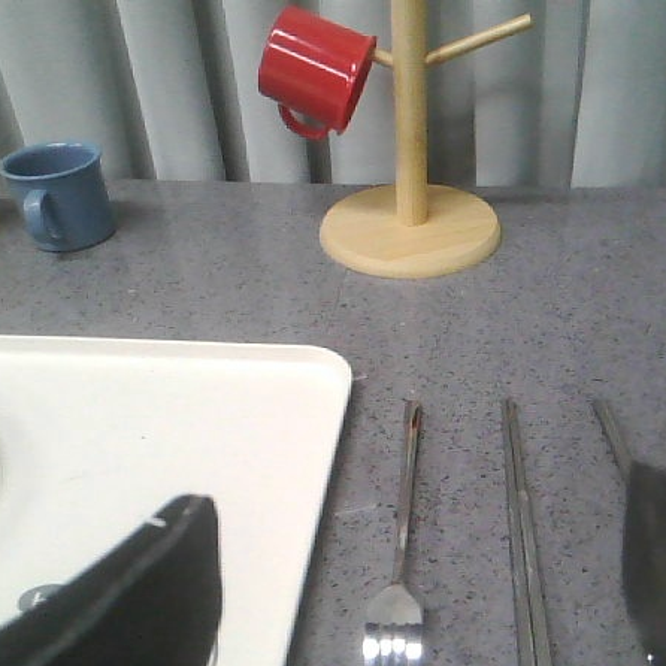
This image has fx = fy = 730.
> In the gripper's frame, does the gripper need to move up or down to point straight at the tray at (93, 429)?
down
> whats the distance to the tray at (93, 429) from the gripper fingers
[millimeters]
356
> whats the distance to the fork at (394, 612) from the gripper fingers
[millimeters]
224
